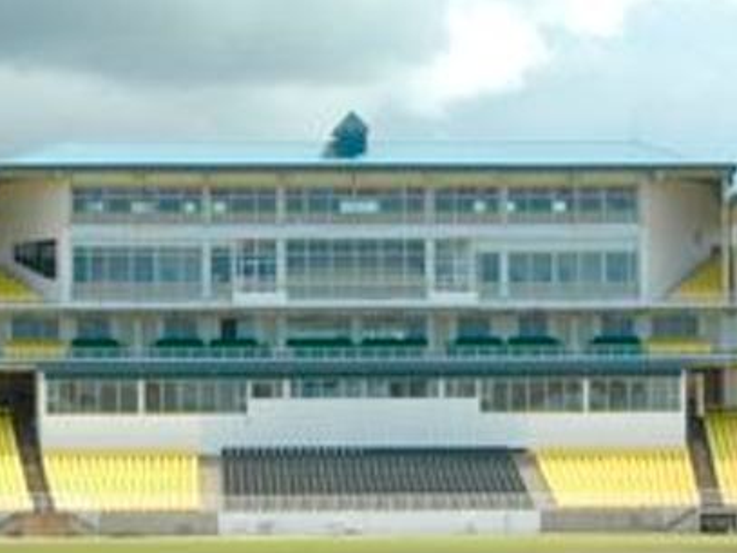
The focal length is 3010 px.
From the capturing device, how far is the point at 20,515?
79606 mm

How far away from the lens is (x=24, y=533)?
78677 millimetres

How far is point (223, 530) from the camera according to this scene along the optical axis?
79713 millimetres

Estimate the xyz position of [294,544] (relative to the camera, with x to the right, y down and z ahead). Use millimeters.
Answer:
(-1650, 5954, 66832)

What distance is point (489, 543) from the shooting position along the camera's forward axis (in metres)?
67.3

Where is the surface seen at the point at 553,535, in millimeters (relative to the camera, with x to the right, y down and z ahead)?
(4615, 6479, 75472)

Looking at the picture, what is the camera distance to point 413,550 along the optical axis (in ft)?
199

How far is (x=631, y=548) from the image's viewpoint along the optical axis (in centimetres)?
6107

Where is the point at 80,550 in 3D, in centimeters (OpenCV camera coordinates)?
(-596, 567, 6219)

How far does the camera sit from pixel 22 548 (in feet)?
211

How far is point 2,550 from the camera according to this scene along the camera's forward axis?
205 ft

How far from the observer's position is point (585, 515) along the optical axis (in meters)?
80.0
